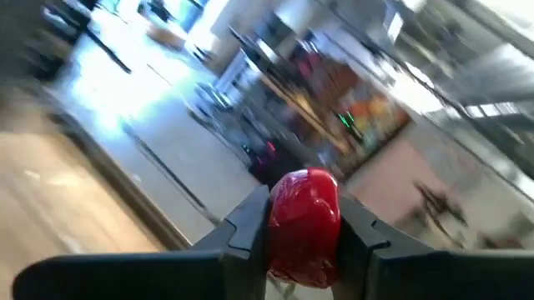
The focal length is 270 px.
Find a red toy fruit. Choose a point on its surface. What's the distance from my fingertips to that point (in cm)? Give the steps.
Where the fingertips would meet: at (298, 197), depth ≈ 10.9 cm
Red toy fruit: at (304, 225), depth ≈ 7.6 cm
Ahead = object depth - fingertip depth = 7.6 - 10.9 = -3.3 cm
Right of the fingertips ≈ -0.1 cm
Down from the fingertips ≈ 0.2 cm
Total distance = √(ahead² + right² + down²) = √((-3.3)² + (-0.1)² + 0.2²) = 3.3 cm
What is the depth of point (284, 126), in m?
3.299
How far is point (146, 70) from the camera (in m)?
3.258
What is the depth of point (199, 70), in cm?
352.3
